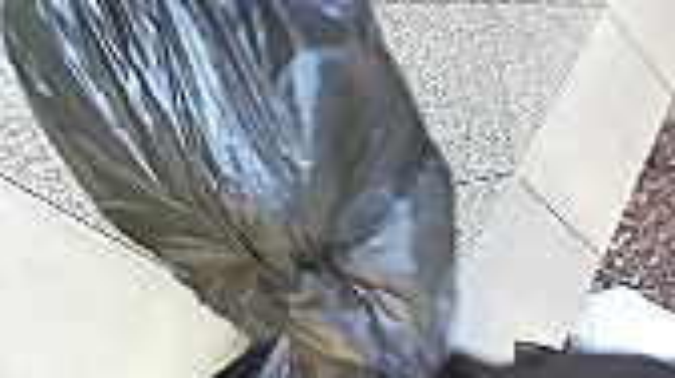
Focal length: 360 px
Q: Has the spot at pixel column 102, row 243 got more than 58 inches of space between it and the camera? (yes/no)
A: no
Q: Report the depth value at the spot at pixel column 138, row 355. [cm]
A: 74.2
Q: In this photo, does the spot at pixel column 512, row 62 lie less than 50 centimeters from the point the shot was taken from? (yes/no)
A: no
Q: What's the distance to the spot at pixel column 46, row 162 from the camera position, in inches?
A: 27.2
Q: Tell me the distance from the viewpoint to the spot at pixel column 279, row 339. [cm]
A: 13.0
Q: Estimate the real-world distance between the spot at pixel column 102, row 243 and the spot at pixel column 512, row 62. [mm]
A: 1182
